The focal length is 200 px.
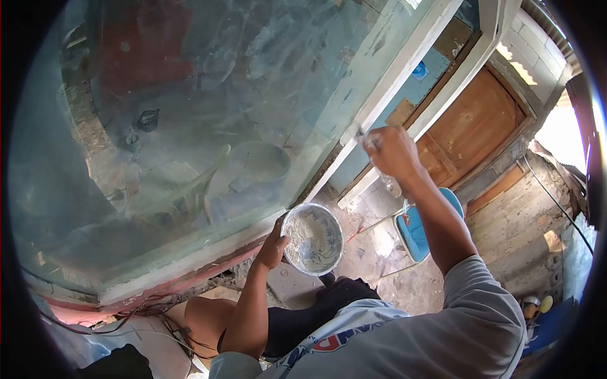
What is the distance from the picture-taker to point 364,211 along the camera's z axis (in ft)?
5.82

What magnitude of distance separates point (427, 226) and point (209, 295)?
0.73 metres

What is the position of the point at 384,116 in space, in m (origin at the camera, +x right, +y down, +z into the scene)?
(0.449, -0.370, 1.007)

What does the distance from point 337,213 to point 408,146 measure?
1.39m

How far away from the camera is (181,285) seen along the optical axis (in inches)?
18.37

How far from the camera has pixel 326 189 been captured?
1.70 m

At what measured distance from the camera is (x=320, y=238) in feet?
1.91

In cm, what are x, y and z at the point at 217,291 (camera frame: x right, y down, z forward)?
(-33.2, 41.5, 59.4)

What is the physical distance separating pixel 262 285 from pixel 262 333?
0.394ft

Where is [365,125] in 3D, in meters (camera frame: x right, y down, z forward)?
(0.127, -0.118, 0.384)

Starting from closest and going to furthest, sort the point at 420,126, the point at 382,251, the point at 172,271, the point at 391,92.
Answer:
the point at 391,92 < the point at 172,271 < the point at 420,126 < the point at 382,251

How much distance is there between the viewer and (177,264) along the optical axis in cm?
42.1

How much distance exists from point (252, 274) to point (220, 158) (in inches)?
48.22

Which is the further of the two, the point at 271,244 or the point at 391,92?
the point at 271,244

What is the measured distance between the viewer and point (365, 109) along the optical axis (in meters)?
0.36

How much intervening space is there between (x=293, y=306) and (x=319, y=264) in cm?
30.6

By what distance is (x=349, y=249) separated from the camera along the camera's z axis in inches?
59.02

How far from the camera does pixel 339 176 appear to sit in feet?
5.07

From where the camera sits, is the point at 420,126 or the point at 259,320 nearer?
the point at 259,320

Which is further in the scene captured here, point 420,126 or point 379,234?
point 379,234

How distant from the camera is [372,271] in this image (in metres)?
1.44

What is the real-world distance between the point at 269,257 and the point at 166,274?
32.6 centimetres

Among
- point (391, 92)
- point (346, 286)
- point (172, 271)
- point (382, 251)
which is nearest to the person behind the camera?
point (391, 92)
